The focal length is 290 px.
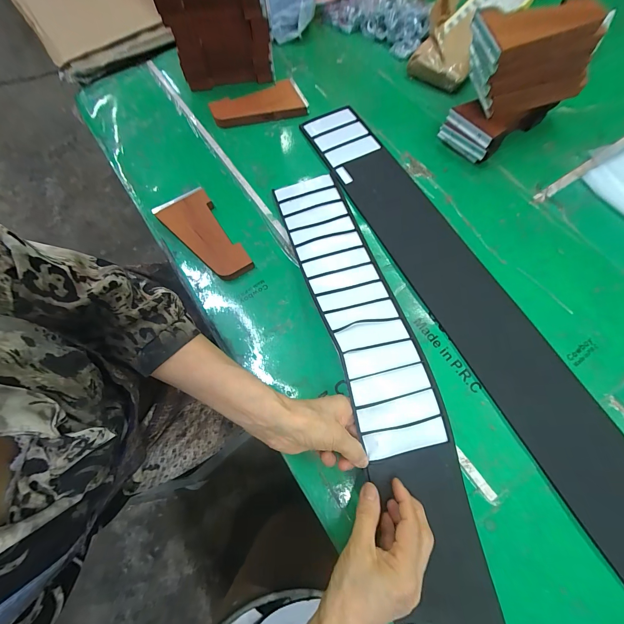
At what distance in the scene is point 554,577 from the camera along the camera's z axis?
0.906ft

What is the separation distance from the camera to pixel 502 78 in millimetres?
373

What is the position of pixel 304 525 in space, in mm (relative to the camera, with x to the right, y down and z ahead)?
(-22, 616, 839)

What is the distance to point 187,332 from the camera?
27.4cm

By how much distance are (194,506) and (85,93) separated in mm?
1073

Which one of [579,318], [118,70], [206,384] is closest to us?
[206,384]

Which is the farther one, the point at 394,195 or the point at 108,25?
the point at 108,25

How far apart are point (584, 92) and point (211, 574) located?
1.389 metres

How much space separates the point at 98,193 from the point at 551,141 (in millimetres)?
1642

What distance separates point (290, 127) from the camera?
501 millimetres

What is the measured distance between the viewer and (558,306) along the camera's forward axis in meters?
0.366

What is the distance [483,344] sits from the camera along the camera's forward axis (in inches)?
16.95

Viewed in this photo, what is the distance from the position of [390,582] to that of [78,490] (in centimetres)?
23.4

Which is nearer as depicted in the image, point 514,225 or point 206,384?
point 206,384

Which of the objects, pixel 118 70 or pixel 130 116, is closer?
pixel 130 116

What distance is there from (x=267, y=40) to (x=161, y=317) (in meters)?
0.490

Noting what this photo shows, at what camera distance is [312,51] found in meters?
0.571

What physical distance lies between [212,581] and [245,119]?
114.8cm

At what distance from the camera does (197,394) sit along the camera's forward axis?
27.2 centimetres

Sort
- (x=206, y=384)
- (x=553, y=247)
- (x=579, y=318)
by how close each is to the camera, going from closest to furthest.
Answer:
1. (x=206, y=384)
2. (x=579, y=318)
3. (x=553, y=247)

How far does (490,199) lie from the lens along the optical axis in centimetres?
43.6

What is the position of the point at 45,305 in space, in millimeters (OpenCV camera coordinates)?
(-187, -4, 203)

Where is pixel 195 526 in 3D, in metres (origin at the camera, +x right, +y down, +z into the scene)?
(-0.355, 0.651, 0.884)
